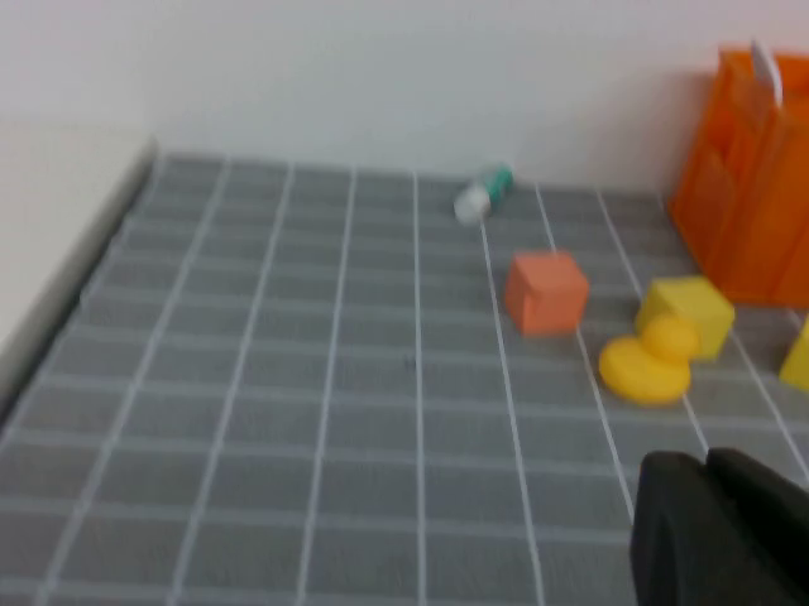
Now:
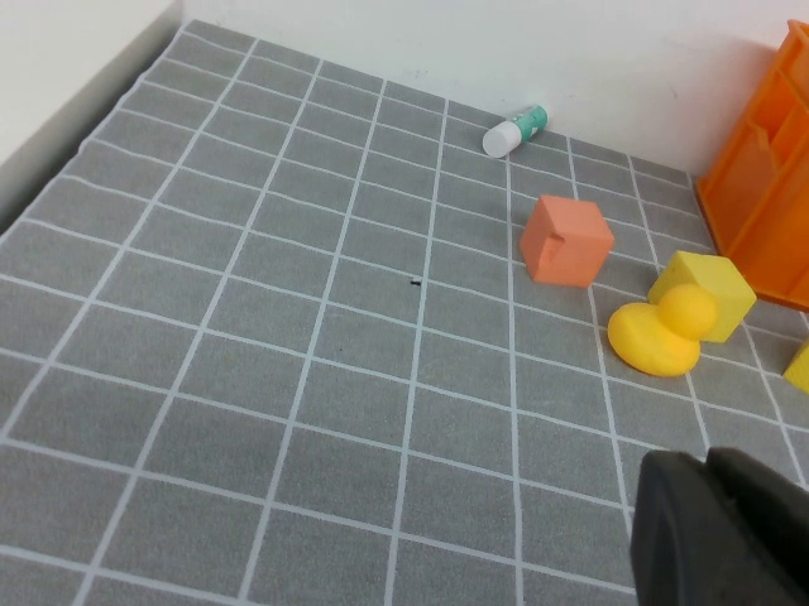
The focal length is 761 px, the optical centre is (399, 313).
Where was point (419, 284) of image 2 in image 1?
[413, 361]
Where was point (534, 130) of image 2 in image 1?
[501, 190]
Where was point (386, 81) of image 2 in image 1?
[355, 169]
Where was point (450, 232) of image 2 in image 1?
[436, 301]
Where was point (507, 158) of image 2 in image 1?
[480, 221]
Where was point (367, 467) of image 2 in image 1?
[388, 548]
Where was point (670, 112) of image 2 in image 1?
[626, 144]
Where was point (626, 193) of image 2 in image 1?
[600, 228]
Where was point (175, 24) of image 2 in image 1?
[150, 160]
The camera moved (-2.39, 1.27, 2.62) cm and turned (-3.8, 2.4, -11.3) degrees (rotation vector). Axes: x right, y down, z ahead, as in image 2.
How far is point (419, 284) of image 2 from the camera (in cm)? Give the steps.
In image 1: (413, 361)
Lens distortion: small
Without the rotation = (413, 361) rotated by (3.8, -2.4, 11.3) degrees = (377, 309)
Shift in x = 377 - 419 = -42 px
Pixels from centre = 377 - 399 = -22 px
Depth = (focal length × move right - pixels from centre × move ahead) / shift = (761 × (-2.39) - (-22) × 2.62) / (-42) = (-1818.79 - (-57.64)) / (-42) = -1761.15 / (-42) = 41.9 cm
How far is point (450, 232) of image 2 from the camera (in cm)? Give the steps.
In image 1: (436, 301)
Lens distortion: small
Without the rotation = (436, 301) rotated by (3.8, -2.4, 11.3) degrees = (411, 255)
Shift in x = 411 - 450 = -39 px
Pixels from centre = 411 - 399 = 12 px
Depth = (focal length × move right - pixels from centre × move ahead) / shift = (761 × (-2.39) - 12 × 2.62) / (-39) = (-1818.79 - 31.44) / (-39) = -1850.23 / (-39) = 47.4 cm
